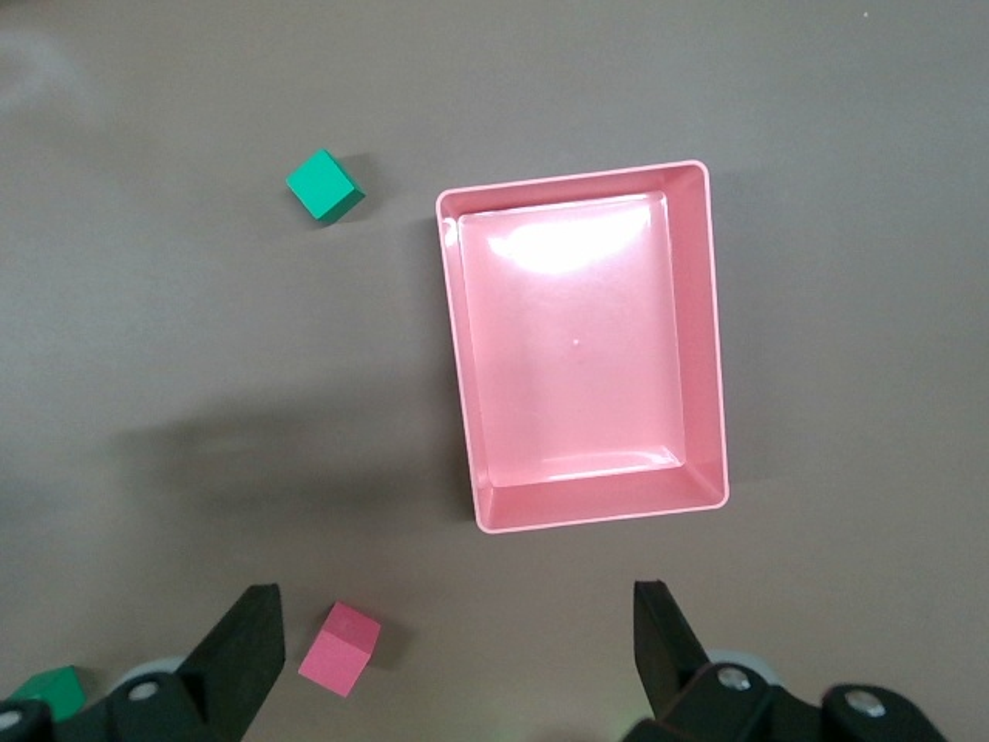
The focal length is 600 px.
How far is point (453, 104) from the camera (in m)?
0.605
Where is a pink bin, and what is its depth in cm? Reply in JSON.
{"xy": [705, 340], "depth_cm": 56.6}
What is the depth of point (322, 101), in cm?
60.6
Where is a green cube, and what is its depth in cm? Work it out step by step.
Pixel: (325, 186)
Edge pixels: (303, 162), (345, 213)
Size in pixels = sqrt((345 - 303)**2 + (213 - 162)**2) = 66 px
Physical size ~ 6.2 cm
Distance = focal length * physical size / size in pixels = 600 * 6.2 / 66 = 56.4 cm
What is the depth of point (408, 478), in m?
0.666
